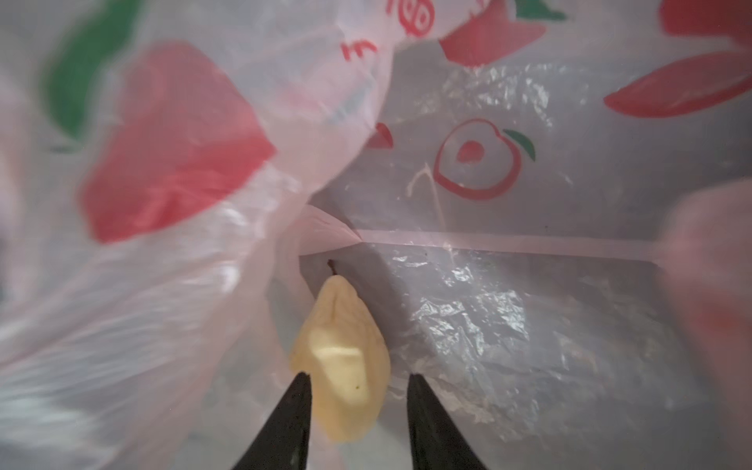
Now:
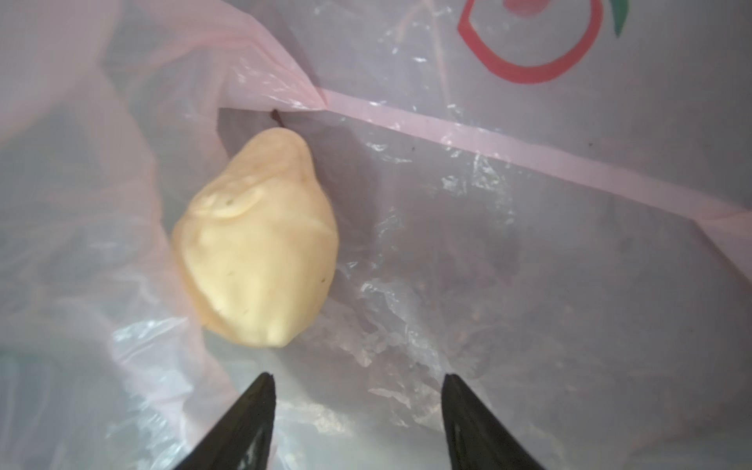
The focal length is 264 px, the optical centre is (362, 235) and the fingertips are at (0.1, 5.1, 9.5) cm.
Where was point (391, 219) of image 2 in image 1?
[424, 307]
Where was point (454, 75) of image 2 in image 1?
[443, 206]
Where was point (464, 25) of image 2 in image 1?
[437, 175]
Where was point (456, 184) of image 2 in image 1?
[463, 272]
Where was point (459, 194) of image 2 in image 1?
[467, 278]
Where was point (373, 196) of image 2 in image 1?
[407, 292]
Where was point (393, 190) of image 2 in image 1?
[420, 286]
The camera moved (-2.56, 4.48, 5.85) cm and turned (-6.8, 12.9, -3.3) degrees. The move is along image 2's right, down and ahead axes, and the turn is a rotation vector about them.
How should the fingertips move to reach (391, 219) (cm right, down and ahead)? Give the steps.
Same point in image 1: (424, 307)
Lens distortion: small, but non-square pixels can throw off triangulation
Depth by eye ≈ 13.5 cm
Right of the camera = (x − centre x) × depth / focal length = (391 − 362) × 13.5 / 264 = 1.5 cm
Down from the camera = (y − centre y) × depth / focal length = (219 − 235) × 13.5 / 264 = -0.8 cm
From the fingertips = (right, down, depth) − fingertips = (1.5, -0.8, 13.5) − (0.1, 5.1, 9.5) = (1.4, -5.9, 4.0) cm
Would the fingertips close on that exact spot? no
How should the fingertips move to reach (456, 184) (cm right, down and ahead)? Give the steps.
Same point in image 1: (463, 272)
Lens distortion: small, but non-square pixels can throw off triangulation
Depth by eye ≈ 12.7 cm
Right of the camera ≈ 4.5 cm
Down from the camera ≈ -2.3 cm
From the fingertips = (right, down, depth) − fingertips = (4.5, -2.3, 12.7) − (0.1, 5.1, 9.5) = (4.4, -7.4, 3.2) cm
Would the fingertips close on that exact spot? no
